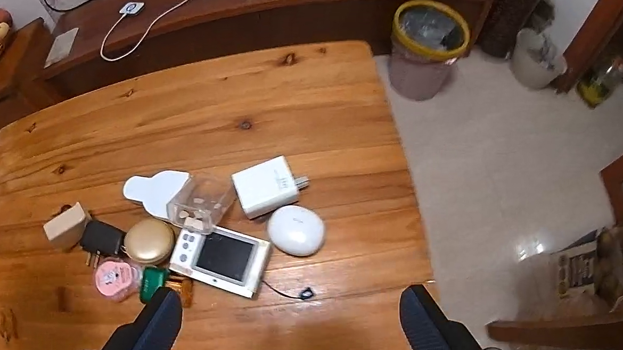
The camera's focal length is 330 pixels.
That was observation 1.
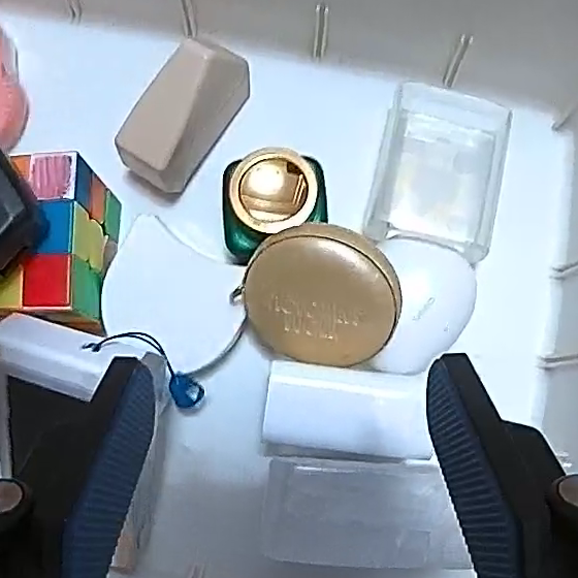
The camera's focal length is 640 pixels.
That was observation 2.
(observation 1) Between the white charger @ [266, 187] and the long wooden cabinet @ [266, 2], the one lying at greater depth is the long wooden cabinet.
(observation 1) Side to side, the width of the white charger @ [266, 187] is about 57 millimeters.
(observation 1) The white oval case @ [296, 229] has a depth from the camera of 301 millimeters.
